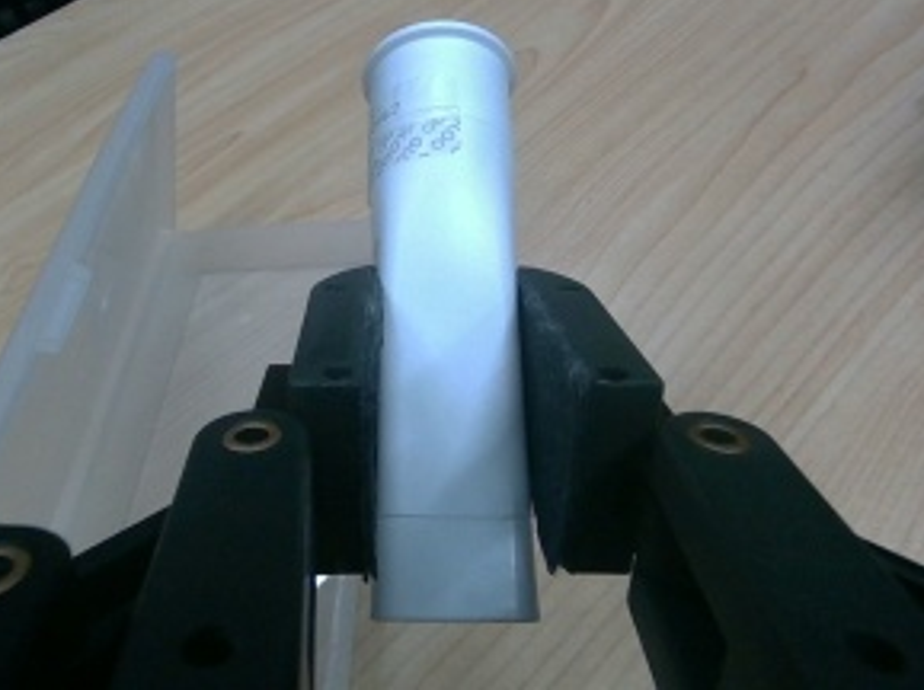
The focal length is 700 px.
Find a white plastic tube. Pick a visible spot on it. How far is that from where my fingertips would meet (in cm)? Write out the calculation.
Where the fingertips would meet: at (439, 353), depth ≈ 11.4 cm
White plastic tube: at (442, 225), depth ≈ 9.6 cm
Forward = object depth - fingertip depth = 9.6 - 11.4 = -1.8 cm
Right of the fingertips ≈ -0.1 cm
Down from the fingertips ≈ -1.9 cm
Total distance = sqrt(forward^2 + right^2 + down^2) = sqrt((-1.8)^2 + (-0.1)^2 + (-1.9)^2) = 2.6 cm
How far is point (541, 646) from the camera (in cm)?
15.7
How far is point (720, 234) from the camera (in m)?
0.22
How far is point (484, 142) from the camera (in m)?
0.10
